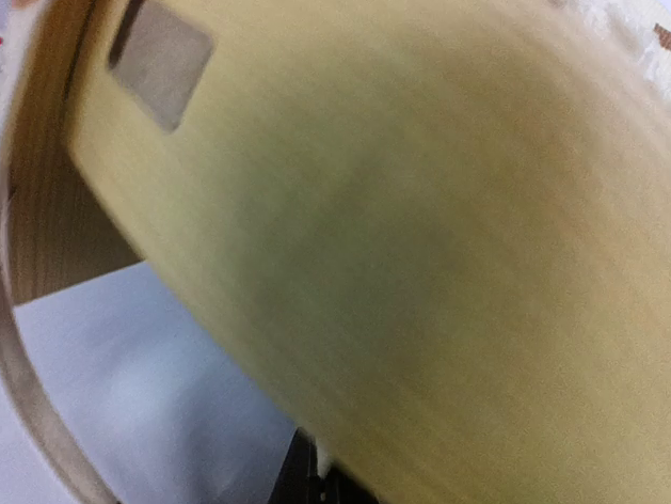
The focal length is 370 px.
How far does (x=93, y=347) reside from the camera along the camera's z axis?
12.1cm

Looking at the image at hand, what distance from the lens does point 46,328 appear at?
0.375ft

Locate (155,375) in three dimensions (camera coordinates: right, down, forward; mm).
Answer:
(-71, 49, 128)

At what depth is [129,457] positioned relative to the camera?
0.311 feet

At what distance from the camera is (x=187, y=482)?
0.099 meters

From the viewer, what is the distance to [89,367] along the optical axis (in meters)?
0.113

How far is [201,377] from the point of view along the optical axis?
0.453 ft

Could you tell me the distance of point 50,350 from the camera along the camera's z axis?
0.109 meters

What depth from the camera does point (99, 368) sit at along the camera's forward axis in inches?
4.56

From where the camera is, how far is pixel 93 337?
0.125 m

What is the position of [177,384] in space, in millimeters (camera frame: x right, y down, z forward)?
(-63, 53, 130)

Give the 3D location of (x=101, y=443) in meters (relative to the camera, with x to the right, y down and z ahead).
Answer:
(-0.077, 0.063, 0.093)
